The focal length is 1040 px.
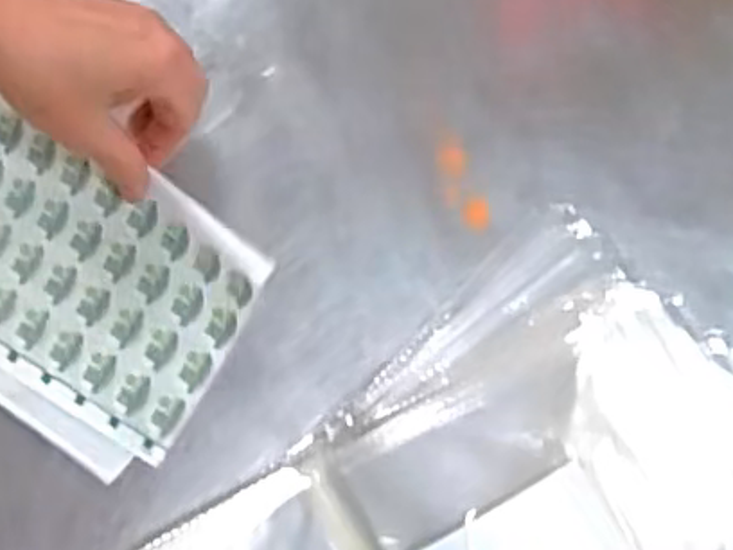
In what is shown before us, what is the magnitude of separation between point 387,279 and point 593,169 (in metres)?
0.139

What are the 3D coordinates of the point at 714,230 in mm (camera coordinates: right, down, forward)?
(195, -26, 611)

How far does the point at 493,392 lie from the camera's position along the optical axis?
0.543m

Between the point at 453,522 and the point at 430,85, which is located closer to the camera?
the point at 453,522

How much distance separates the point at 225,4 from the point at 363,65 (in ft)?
0.288

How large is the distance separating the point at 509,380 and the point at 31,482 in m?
0.249

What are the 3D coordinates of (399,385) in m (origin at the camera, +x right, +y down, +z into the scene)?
(0.016, 0.057, 0.551)

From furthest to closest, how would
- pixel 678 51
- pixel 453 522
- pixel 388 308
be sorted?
pixel 678 51 > pixel 388 308 > pixel 453 522

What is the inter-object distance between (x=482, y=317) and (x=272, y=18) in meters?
0.208

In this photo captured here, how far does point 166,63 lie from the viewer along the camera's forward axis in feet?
1.529

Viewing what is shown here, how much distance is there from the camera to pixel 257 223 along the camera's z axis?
0.570 meters

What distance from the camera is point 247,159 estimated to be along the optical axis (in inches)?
22.72

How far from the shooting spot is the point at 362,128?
596 millimetres

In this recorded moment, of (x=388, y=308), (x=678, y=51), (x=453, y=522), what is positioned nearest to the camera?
(x=453, y=522)

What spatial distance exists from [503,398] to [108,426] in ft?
0.663

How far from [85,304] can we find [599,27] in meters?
0.342

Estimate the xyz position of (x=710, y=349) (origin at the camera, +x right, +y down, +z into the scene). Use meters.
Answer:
(0.187, 0.040, 0.597)

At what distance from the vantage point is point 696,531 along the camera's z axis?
0.550 meters

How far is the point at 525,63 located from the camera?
620 mm

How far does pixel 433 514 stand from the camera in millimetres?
518

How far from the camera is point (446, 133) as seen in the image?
0.605m

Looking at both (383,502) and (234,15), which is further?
(234,15)
